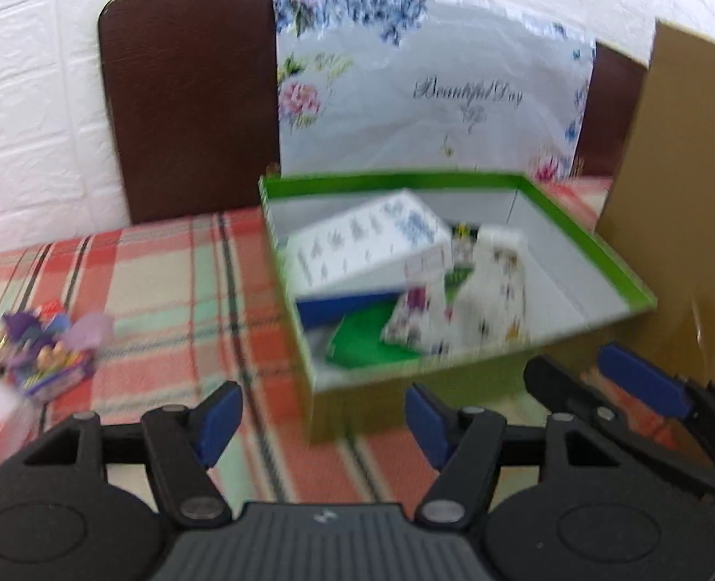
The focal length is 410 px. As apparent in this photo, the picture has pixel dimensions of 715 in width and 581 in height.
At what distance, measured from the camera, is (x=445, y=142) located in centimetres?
48.1

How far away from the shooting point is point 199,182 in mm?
399

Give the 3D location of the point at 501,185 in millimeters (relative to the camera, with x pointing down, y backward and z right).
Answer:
(-110, -407, 154)

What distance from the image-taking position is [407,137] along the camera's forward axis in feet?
1.50

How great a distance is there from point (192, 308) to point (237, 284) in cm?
4.4

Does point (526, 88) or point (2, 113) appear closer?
point (2, 113)

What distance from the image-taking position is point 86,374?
0.24 metres

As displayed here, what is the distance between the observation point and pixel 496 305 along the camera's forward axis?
0.835 ft

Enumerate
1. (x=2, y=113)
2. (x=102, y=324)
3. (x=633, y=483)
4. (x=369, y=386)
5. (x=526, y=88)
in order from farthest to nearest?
(x=526, y=88)
(x=2, y=113)
(x=102, y=324)
(x=369, y=386)
(x=633, y=483)

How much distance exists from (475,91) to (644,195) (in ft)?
0.83

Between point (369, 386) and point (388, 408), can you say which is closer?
point (369, 386)

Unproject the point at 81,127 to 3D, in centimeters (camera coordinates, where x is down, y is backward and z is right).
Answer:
(-16.9, -32.3, -27.6)

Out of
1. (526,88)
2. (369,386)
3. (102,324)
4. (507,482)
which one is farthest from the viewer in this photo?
(526,88)

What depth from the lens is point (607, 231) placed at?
33.4 centimetres

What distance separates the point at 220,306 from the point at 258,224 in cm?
12.7

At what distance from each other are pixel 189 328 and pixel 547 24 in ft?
1.84

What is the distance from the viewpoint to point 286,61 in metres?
0.35

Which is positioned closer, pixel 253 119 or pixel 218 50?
pixel 218 50

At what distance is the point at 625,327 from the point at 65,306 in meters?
0.46

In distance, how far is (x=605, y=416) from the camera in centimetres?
11.7

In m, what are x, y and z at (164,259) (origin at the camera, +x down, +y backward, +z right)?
(-0.030, -0.350, -0.179)

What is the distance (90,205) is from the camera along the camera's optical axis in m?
0.38

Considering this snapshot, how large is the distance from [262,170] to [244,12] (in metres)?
0.17
